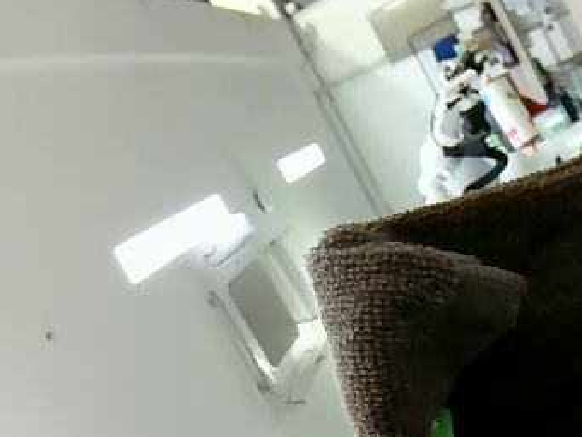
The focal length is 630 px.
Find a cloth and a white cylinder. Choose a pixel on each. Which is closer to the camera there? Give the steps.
Cloth: at (516, 305), depth ≈ 11.8 cm
White cylinder: at (505, 105), depth ≈ 88.5 cm
Depths: 11.8 < 88.5
Closer to the camera: cloth
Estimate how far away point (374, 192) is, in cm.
655.4
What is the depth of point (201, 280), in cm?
293.9
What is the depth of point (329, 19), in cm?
624.7
